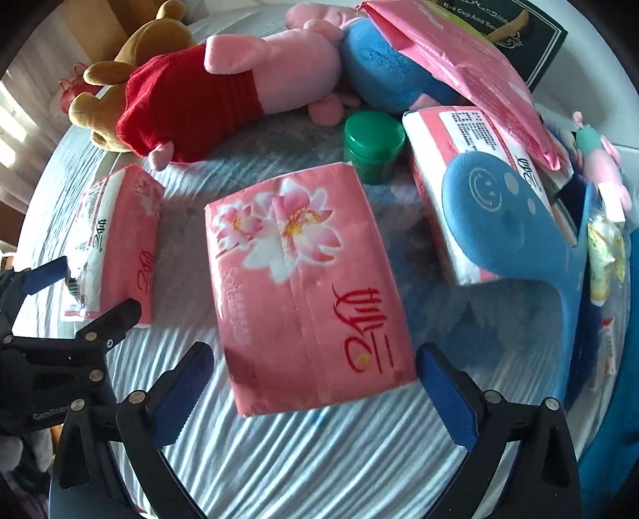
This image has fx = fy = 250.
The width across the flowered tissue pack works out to 8 cm.
